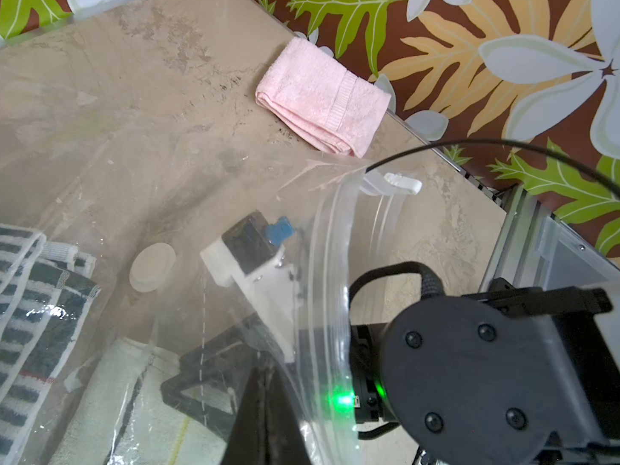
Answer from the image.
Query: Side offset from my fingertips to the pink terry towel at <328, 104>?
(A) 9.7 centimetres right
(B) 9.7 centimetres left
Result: A
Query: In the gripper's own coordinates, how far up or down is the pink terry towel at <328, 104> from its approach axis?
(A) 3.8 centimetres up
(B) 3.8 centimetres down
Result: A
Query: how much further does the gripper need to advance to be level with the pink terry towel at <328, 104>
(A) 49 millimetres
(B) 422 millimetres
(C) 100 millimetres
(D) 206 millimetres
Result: B
